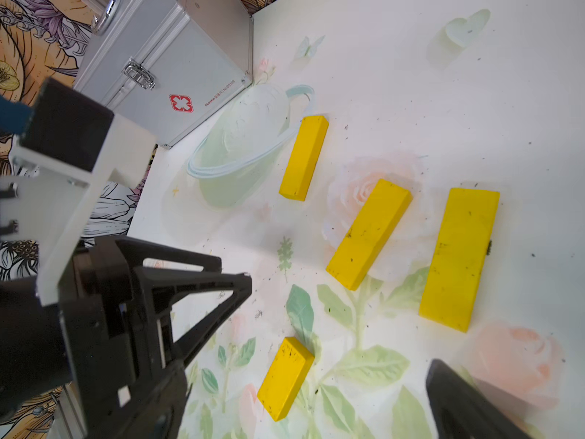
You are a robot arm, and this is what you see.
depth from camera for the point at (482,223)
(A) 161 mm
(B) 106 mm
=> (A) 161 mm
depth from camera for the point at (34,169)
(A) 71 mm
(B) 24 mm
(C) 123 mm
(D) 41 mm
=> (C) 123 mm
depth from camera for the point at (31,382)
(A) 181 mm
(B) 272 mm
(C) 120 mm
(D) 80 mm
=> (C) 120 mm
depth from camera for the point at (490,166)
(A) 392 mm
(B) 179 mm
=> (B) 179 mm
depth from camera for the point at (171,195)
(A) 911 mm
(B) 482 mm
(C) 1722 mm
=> (B) 482 mm
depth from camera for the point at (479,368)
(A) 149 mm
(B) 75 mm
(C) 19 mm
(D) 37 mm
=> (A) 149 mm
